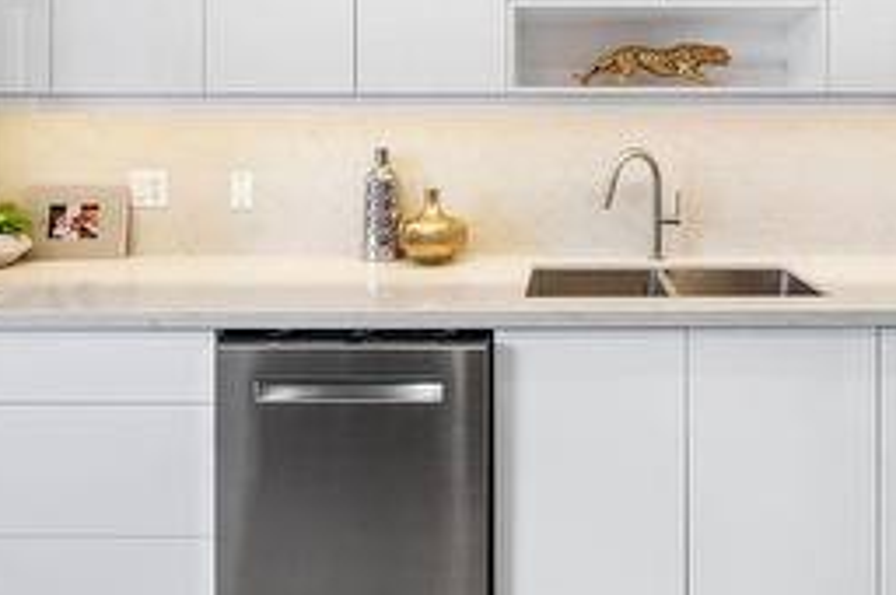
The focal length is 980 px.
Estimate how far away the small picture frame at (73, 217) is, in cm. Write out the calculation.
Edges: (30, 216), (131, 216)
True span ≈ 29.4 cm
Span in pixels = 131 - 30 = 101 px
Depth = focal length * true span / span in pixels = 980 * 29.4 / 101 = 285.3 cm
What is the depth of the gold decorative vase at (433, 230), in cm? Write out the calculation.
Edges: (433, 187), (433, 266)
True span ≈ 21.4 cm
Span in pixels = 266 - 187 = 79 px
Depth = focal length * true span / span in pixels = 980 * 21.4 / 79 = 265.5 cm
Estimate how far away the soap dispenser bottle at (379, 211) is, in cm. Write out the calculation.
Edges: (382, 146), (381, 262)
True span ≈ 32.9 cm
Span in pixels = sqrt((382 - 381)^2 + (262 - 146)^2) = 116 px
Depth = focal length * true span / span in pixels = 980 * 32.9 / 116 = 277.9 cm
